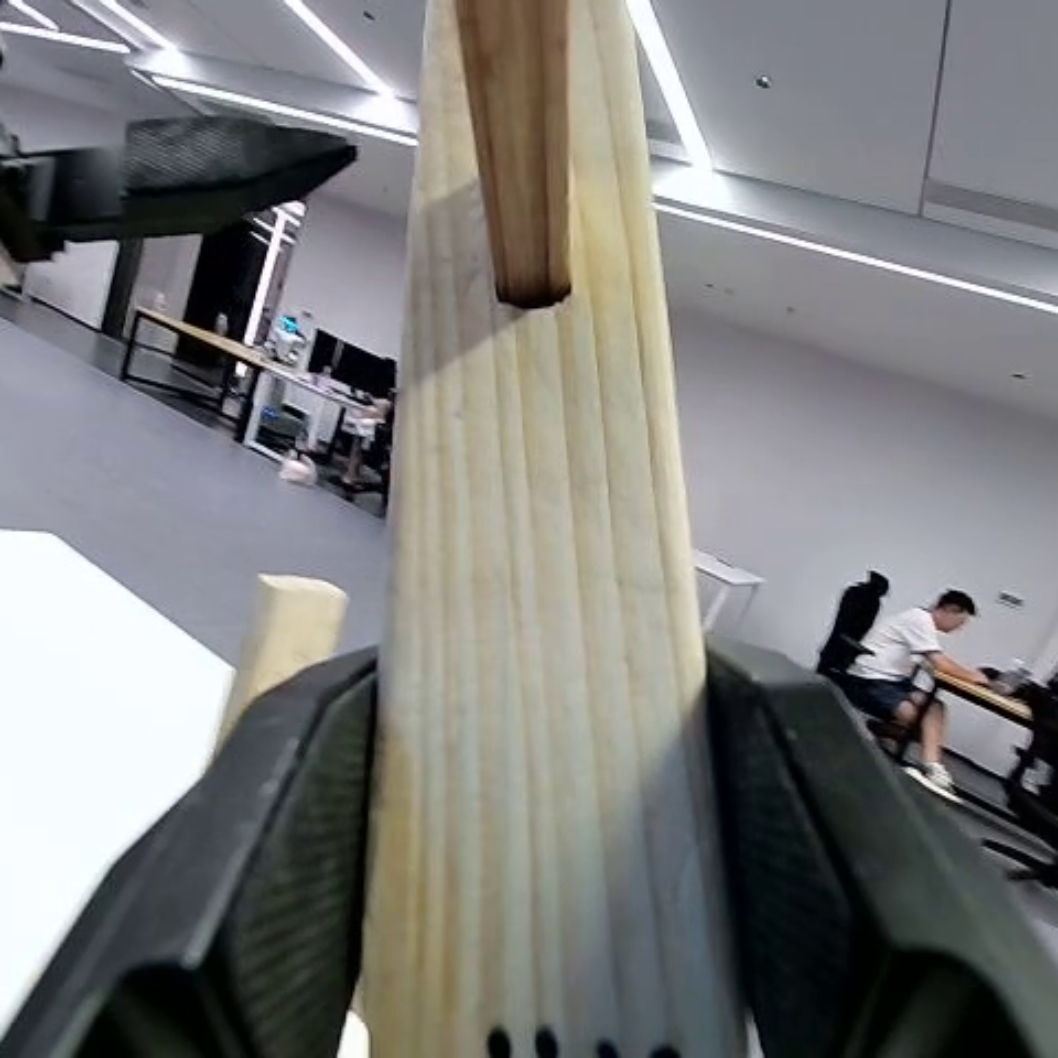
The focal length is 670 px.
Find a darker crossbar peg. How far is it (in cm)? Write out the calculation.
Position in the image: (519, 157)
Opposite edges: (477, 155), (567, 154)
Span in the image = √((567 − 477)² + (155 − 154)²) = 90 px
Actual span ≈ 1.1 cm
Distance from the camera = focal length × actual span / span in the image = 670 × 1.1 / 90 = 8.2 cm
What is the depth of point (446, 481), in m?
0.089
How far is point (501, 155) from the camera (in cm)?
7.7
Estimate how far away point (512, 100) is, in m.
0.071
